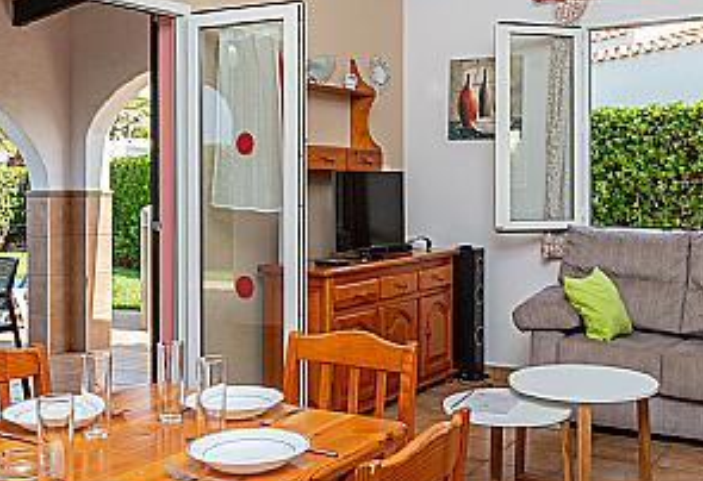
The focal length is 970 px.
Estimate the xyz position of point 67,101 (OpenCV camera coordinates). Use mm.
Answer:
(-2217, -1102, 7887)

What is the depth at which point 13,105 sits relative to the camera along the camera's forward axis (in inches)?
297

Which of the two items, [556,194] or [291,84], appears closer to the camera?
[291,84]

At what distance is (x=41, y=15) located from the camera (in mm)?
7482

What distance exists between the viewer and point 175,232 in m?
4.99

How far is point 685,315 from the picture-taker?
205 inches

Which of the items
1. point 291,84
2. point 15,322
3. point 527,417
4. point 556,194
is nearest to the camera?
point 527,417

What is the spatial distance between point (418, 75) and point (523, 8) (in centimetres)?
88

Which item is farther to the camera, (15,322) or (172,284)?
(15,322)

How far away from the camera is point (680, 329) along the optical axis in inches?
205

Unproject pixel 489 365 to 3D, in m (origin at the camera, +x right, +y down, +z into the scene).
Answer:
(0.94, 0.84, 6.51)

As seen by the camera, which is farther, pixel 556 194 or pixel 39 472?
pixel 556 194

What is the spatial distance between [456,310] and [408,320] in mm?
615

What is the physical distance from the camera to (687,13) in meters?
5.65

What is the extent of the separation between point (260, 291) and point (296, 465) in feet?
9.92

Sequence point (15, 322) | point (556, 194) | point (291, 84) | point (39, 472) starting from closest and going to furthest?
point (39, 472) → point (291, 84) → point (556, 194) → point (15, 322)

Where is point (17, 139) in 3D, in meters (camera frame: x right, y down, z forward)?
(-2.54, -0.78, 7.72)

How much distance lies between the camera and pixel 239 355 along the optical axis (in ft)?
16.5

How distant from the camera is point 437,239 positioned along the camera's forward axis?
22.1 ft

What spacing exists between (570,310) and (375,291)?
1086 millimetres

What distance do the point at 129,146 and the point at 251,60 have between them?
662 cm

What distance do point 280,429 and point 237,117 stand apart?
2921 millimetres

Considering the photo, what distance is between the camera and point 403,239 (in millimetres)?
6485
